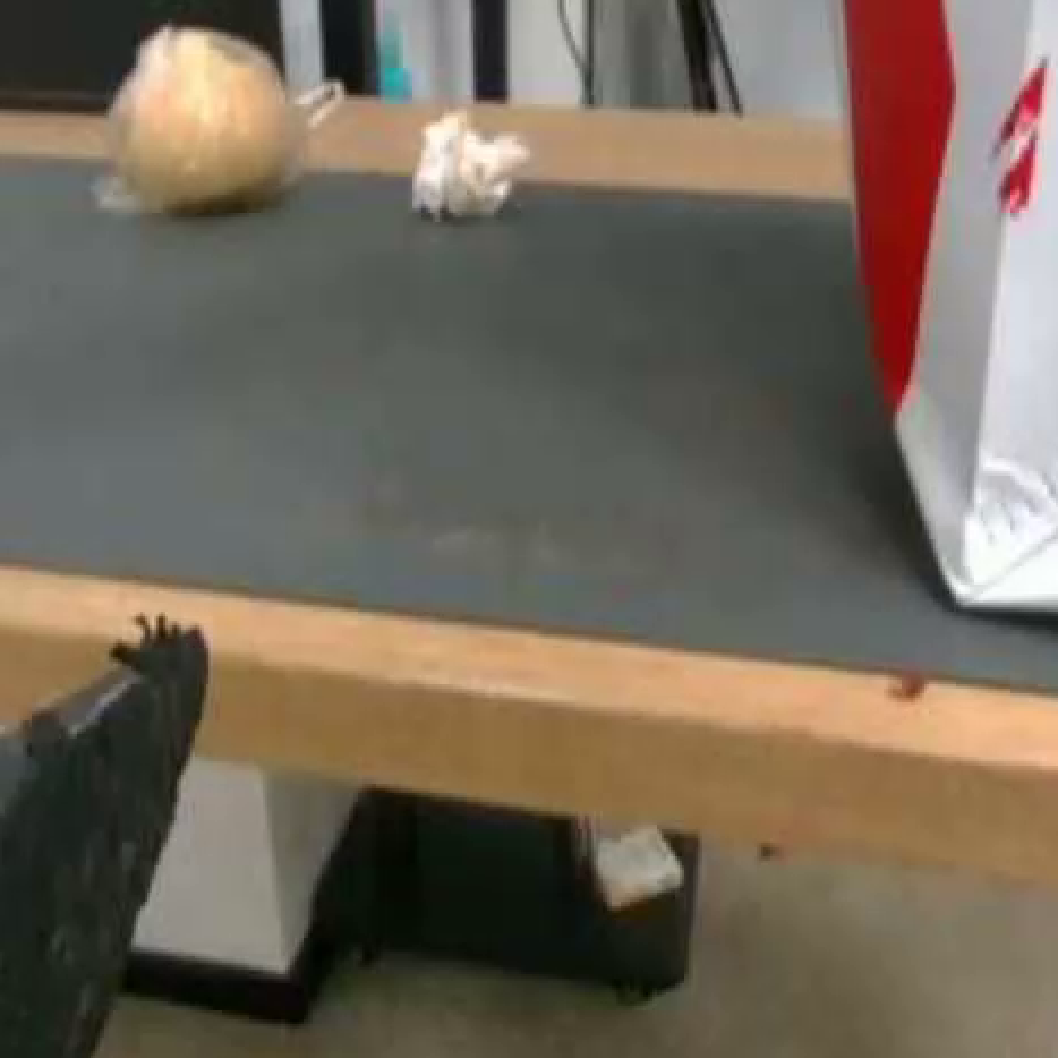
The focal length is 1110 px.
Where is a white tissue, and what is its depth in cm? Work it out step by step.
Location: (465, 171)
Edge pixels: (422, 153), (508, 194)
Size in the image = sqrt((508 - 422)^2 + (194 - 153)^2) = 95 px
Real size ≈ 4.4 cm
Distance from the camera = focal length * real size / size in the image = 1110 * 4.4 / 95 = 51.4 cm
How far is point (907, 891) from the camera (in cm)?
145.8
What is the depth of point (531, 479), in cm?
31.4
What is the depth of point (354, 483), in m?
0.31
